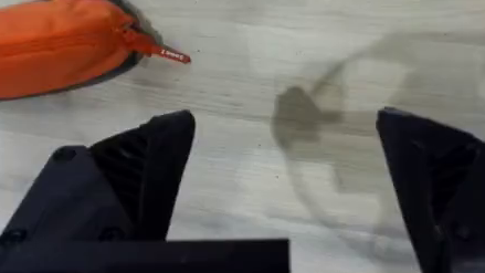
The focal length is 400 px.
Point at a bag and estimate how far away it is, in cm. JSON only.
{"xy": [46, 46], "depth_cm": 32.3}
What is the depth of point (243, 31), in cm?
38.2
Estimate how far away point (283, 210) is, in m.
0.383
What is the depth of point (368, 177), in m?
0.367
